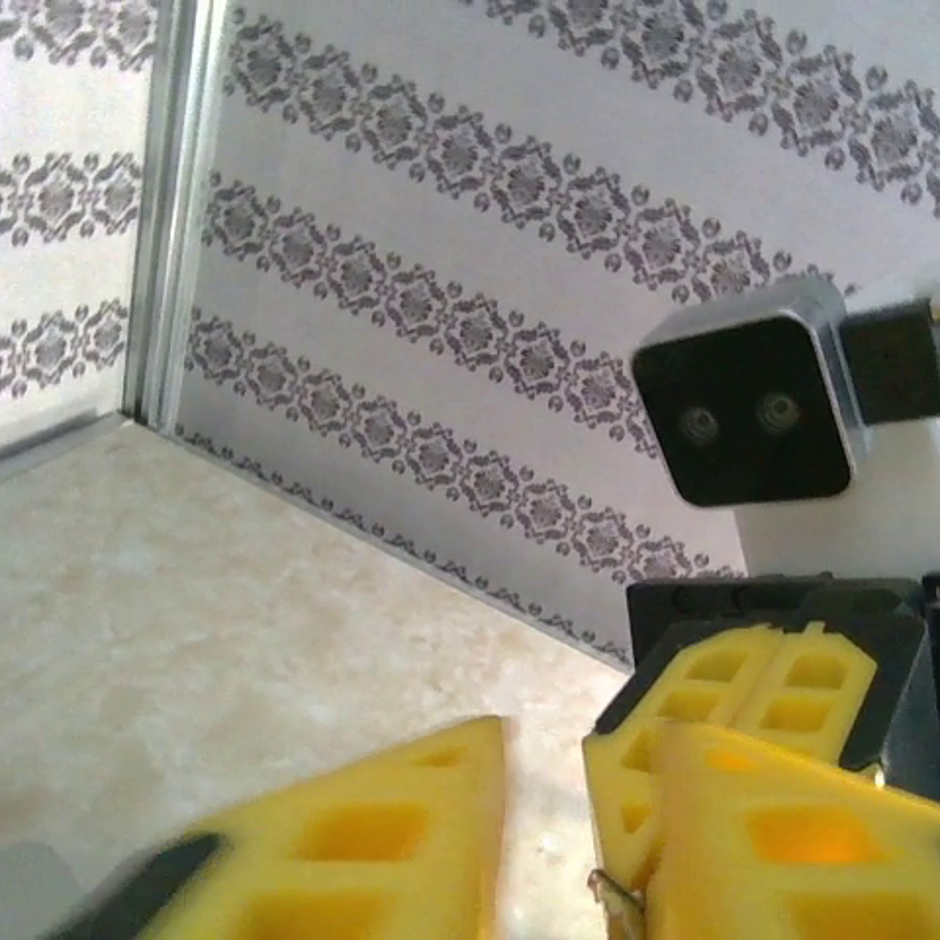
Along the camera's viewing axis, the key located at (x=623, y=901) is 10.5 centimeters out.
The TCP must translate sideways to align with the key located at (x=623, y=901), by 0.5 centimeters to the right.
